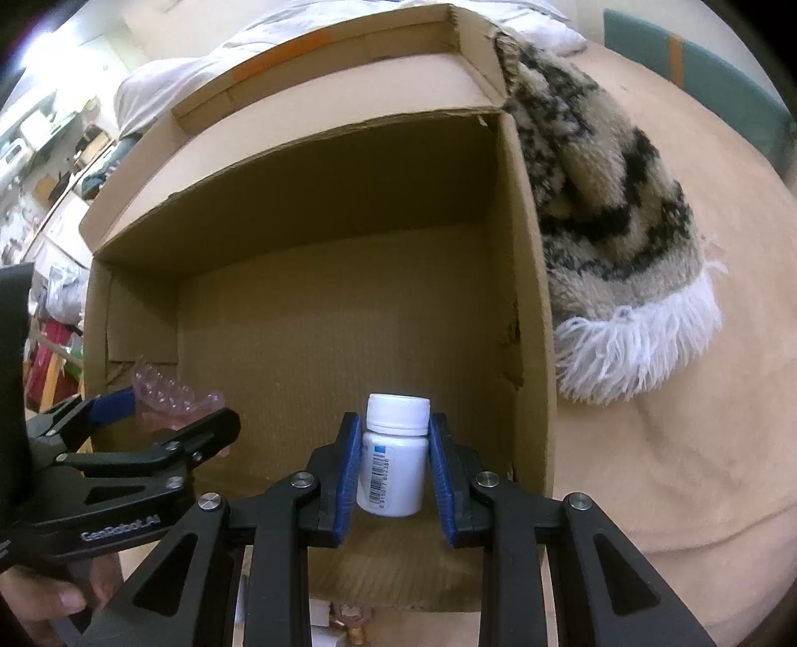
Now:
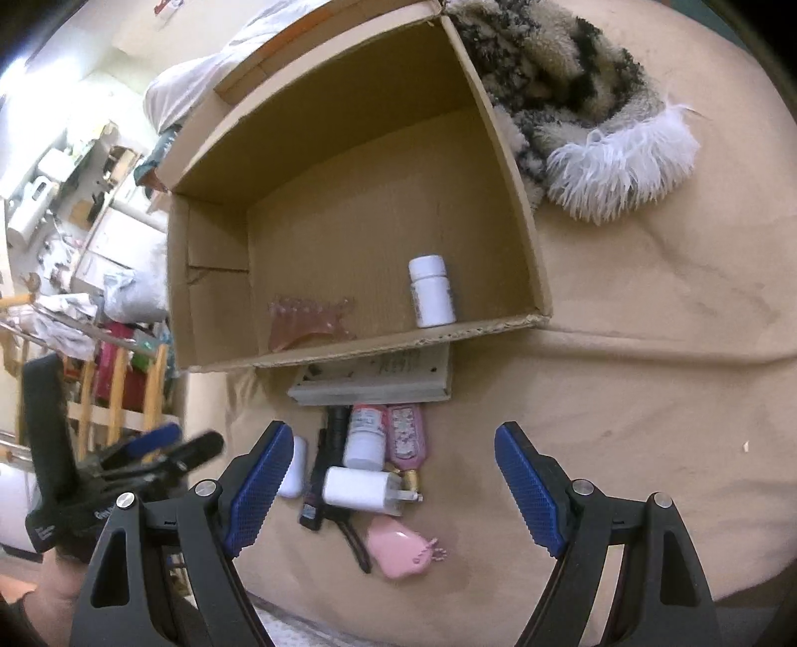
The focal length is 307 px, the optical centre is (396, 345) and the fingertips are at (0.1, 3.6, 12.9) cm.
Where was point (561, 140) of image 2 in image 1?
[579, 301]
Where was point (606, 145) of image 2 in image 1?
[632, 325]
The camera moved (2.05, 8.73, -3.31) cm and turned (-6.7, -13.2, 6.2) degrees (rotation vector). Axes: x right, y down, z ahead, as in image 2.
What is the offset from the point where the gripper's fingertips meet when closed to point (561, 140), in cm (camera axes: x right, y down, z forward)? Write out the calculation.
Match in image 1: (579, 301)
Lens distortion: too large to triangulate
Depth by eye: about 15.6 cm
Right of the camera: about 11.6 cm
Down from the camera: about -14.4 cm
From the fingertips = (right, down, depth) - fingertips = (11.6, -14.4, 15.6) - (0.1, 3.6, 12.9) = (11.5, -18.0, 2.7) cm
Between the fingers? no
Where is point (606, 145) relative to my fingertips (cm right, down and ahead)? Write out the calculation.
Match in image 1: (632, 325)
Lens distortion: too large to triangulate
Depth by eye: about 12.9 cm
Right of the camera: about 13.4 cm
Down from the camera: about -12.8 cm
From the fingertips = (right, down, depth) - fingertips = (13.4, -12.8, 12.9) - (0.1, 3.6, 12.9) = (13.3, -16.4, 0.0) cm
Between the fingers? no
